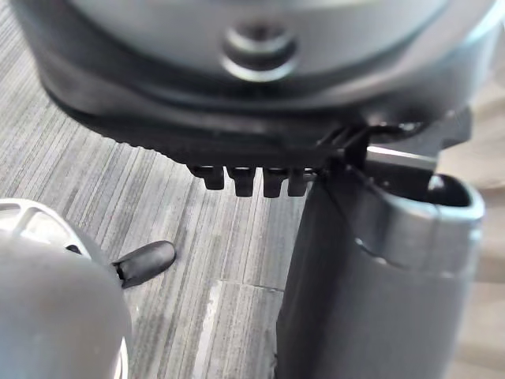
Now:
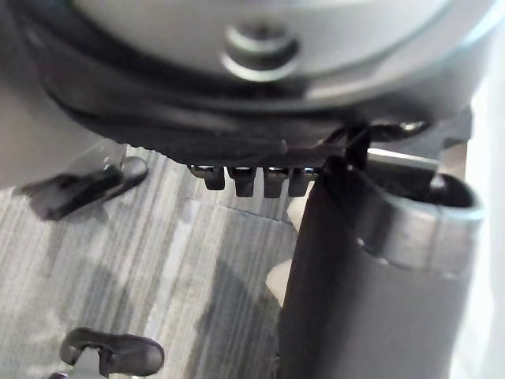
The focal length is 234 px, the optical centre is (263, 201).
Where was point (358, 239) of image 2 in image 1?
on the gripper
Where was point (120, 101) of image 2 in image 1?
on the gripper
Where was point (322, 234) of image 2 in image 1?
on the gripper
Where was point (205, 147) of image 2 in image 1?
on the gripper
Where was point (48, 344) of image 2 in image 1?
out of view
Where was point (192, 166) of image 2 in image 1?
on the gripper
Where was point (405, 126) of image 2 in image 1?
moved
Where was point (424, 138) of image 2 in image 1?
moved
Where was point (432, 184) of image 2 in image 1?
on the gripper
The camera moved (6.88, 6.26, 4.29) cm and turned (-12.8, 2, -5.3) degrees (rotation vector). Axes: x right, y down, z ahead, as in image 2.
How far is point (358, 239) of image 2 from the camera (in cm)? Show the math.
Same point in image 1: it moves with the camera, so can't triangulate
Estimated depth ~ 4.9 cm
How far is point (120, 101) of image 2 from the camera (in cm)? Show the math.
Same point in image 1: it moves with the camera, so can't triangulate
Estimated depth ~ 5.1 cm
